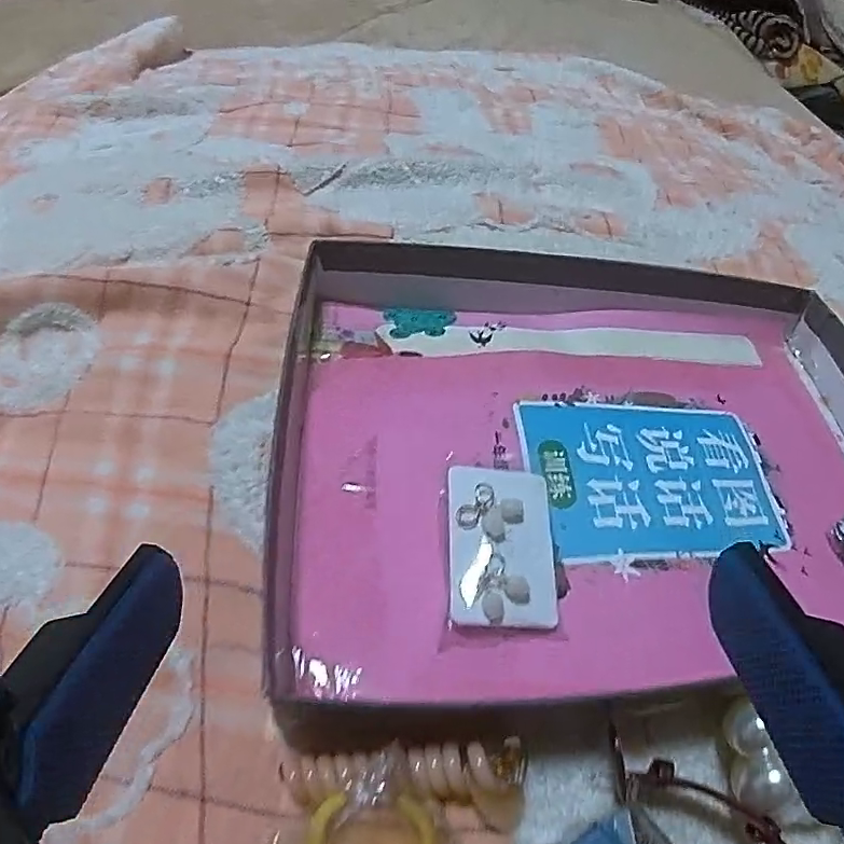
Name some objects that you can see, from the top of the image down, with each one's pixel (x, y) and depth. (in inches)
1. white earring card: [501, 564]; 9.1 in
2. beige coil hair tie: [459, 773]; 6.8 in

